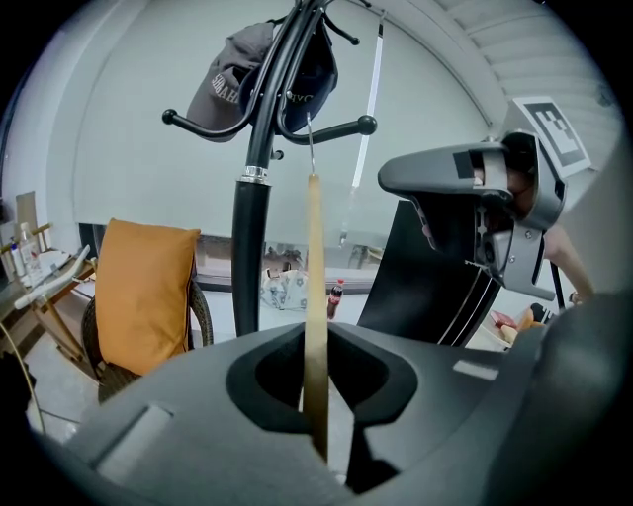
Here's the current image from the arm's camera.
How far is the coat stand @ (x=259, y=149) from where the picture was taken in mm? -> Around 166 mm
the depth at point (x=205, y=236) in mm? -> Around 561 mm
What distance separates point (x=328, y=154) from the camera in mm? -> Around 602 mm
